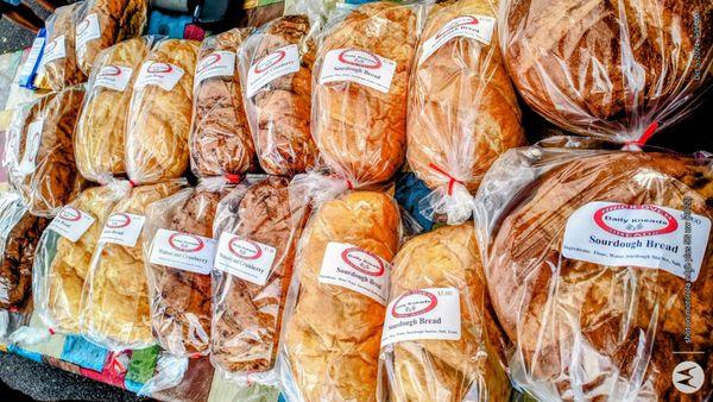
Query: what length is the loaf of bread located at (x=281, y=95)
In cm, please.
Result: 24.1cm
Query: Looking at the clear plastic bag located at (x=253, y=276), how wide is it? In cm, please.
Result: 11.0cm
Query: The loaf of bread located at (x=281, y=95) less wide than 4cm? Yes or no?
Result: No
Query: How much distance separates the camera from the loaf of bread located at (x=281, y=95)? In cm, please.
Result: 121.3cm
